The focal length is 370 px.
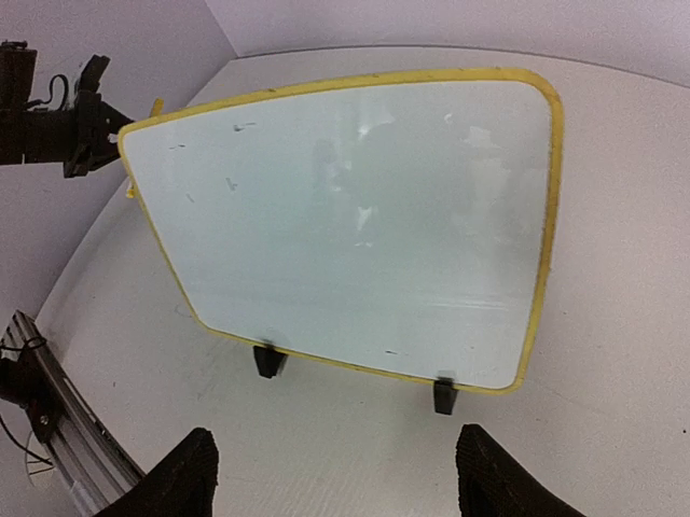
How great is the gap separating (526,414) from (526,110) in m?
0.220

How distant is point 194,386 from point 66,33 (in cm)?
64.1

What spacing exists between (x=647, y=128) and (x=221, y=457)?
1.678 feet

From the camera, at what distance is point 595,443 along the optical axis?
0.209 metres

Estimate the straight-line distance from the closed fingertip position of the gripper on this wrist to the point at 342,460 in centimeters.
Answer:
20.8

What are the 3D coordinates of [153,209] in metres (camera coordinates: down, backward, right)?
(-0.041, -0.277, -0.150)

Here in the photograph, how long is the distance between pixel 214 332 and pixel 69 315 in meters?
0.343

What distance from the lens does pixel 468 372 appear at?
241 mm

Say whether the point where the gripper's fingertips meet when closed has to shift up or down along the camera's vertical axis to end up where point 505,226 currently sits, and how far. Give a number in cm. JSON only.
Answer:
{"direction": "up", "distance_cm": 6.7}

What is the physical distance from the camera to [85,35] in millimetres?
488

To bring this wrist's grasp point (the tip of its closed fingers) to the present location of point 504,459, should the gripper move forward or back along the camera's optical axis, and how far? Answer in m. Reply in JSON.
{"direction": "back", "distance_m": 0.019}

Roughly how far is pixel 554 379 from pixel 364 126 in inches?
9.24

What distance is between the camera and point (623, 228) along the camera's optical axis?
28.0 centimetres

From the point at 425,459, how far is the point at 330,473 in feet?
0.254

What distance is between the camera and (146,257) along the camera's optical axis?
1.583 feet

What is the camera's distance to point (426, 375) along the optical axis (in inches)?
10.27

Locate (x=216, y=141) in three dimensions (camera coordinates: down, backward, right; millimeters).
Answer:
(-72, -211, -74)

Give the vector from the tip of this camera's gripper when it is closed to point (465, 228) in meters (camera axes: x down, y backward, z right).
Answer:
(-0.067, -0.087, 0.063)

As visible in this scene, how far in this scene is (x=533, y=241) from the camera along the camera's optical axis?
0.168m

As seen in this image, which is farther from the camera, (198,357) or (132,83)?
(132,83)

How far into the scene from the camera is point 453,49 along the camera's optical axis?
19.88 inches

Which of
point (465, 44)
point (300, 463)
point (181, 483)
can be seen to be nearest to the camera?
point (181, 483)

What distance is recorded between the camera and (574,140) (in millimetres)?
347

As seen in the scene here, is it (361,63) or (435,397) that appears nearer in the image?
(435,397)

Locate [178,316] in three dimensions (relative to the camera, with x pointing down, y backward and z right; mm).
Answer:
(67, -406, -186)

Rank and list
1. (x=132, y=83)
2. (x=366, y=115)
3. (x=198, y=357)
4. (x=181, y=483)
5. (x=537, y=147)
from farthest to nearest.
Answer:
(x=132, y=83) > (x=198, y=357) > (x=366, y=115) > (x=537, y=147) > (x=181, y=483)
